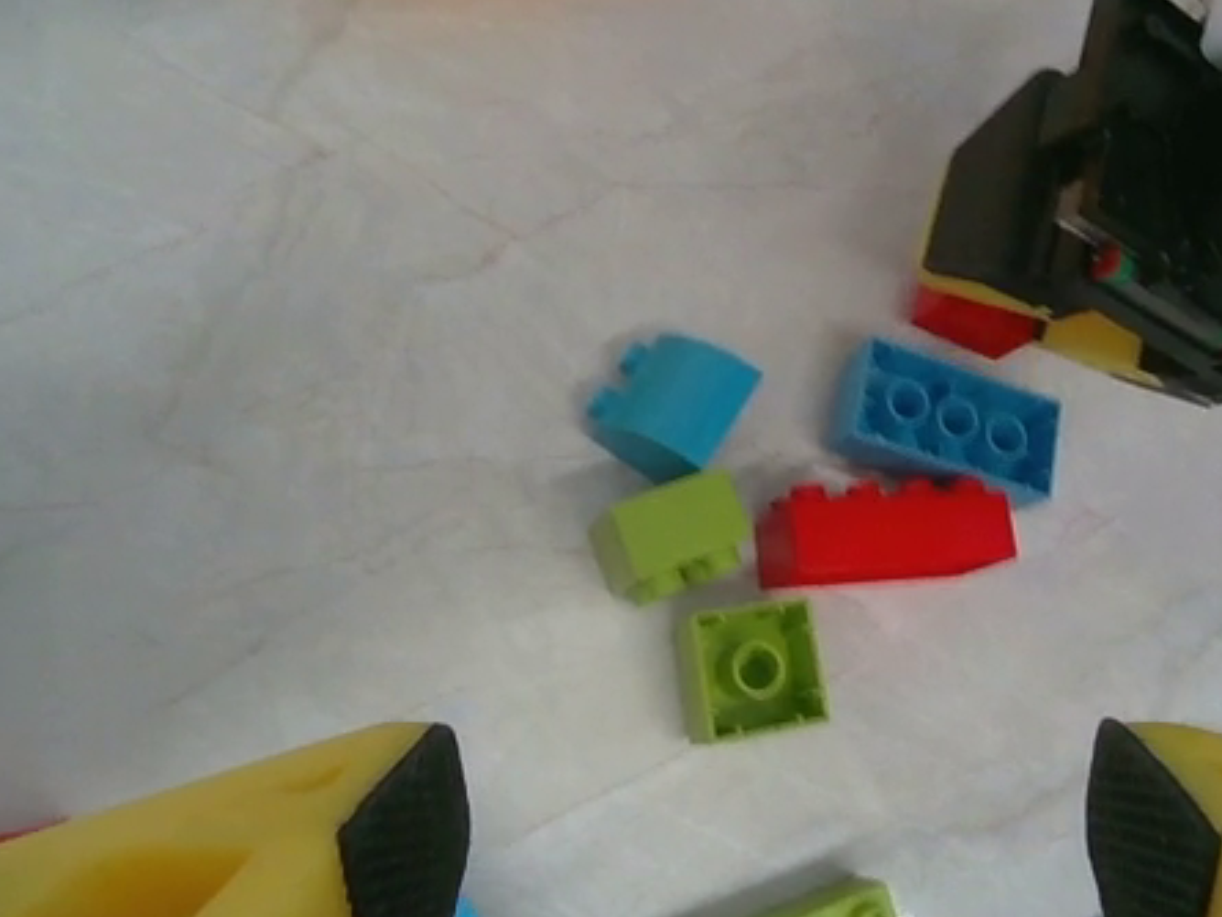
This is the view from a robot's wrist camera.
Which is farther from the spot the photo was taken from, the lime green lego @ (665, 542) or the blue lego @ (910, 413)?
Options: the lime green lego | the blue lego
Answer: the blue lego
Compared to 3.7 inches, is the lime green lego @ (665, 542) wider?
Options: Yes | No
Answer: No
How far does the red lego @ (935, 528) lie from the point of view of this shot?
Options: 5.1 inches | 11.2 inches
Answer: 11.2 inches
